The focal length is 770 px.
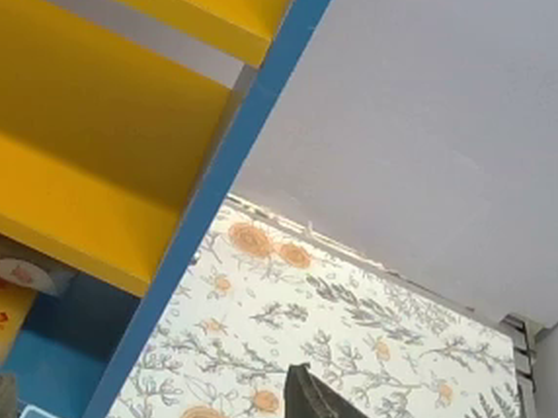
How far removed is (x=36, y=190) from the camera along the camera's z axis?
0.363 metres

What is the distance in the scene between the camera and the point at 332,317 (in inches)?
24.43

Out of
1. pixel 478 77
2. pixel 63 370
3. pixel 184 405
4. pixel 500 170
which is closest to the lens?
pixel 63 370

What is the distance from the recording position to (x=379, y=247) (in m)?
0.720

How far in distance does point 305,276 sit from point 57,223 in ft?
1.044

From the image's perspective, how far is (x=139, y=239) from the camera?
372 millimetres

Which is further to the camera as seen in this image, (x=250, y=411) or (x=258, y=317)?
(x=258, y=317)

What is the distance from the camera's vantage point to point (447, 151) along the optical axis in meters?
0.660

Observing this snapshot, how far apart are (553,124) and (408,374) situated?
0.222 meters

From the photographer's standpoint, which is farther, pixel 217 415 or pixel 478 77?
pixel 478 77

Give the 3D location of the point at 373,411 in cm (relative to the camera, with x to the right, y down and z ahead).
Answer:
(6.9, 14.8, 56.5)

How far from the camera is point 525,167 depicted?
0.660 m

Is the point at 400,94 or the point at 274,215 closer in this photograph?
the point at 400,94

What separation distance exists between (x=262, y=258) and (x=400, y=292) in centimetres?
13.3

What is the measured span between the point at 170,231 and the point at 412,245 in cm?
37.3

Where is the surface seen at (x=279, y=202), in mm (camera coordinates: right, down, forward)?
(-1, -5, 699)

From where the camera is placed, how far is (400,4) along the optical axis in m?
0.600

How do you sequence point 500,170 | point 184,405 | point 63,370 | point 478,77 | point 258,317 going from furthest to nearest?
point 500,170, point 478,77, point 258,317, point 184,405, point 63,370

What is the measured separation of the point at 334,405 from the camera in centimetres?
12.4

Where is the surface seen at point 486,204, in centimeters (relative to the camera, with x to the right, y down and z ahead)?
(17.2, -0.2, 68.4)

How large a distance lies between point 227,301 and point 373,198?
0.598 feet

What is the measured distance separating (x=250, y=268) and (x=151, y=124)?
0.676 feet

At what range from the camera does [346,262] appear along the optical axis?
0.682 m
